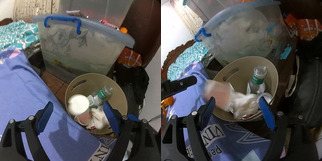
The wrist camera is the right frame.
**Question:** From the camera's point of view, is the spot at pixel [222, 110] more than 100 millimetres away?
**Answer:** Yes

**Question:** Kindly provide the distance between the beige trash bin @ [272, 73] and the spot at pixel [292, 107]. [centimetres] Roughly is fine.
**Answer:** Approx. 24 centimetres

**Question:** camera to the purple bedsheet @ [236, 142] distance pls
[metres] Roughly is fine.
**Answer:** Approx. 0.13 metres

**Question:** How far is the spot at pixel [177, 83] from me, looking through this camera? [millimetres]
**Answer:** Approx. 88 millimetres

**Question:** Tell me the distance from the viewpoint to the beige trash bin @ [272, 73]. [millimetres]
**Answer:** Approx. 197 millimetres

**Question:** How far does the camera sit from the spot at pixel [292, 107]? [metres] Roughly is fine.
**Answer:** Approx. 0.29 metres

